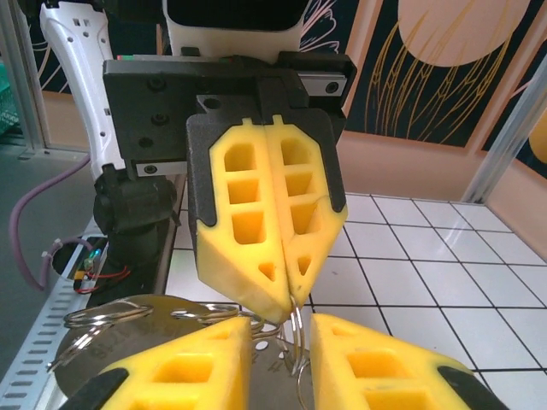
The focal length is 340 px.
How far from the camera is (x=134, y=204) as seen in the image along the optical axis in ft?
1.256

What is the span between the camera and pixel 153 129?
0.134 meters

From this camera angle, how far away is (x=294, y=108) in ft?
0.405

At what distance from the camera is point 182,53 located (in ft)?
0.446

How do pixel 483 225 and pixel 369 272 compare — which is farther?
pixel 483 225

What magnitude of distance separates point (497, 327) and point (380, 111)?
45.9cm

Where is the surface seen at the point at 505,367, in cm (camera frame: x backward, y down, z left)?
(-43.7, 20.8, -30.4)

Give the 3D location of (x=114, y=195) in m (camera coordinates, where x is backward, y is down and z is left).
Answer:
(-0.371, -0.015, 0.175)

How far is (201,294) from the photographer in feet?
1.473

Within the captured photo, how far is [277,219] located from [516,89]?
0.850 m

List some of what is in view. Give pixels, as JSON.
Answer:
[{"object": "flat silver tag", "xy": [128, 347]}]

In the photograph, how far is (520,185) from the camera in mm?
764

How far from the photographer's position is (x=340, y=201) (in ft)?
0.377

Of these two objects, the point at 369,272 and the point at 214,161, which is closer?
the point at 214,161

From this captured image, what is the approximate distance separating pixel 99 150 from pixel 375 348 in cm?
39.1

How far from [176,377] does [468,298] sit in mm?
577

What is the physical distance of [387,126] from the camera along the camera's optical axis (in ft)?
2.442

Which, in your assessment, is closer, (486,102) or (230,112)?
(230,112)
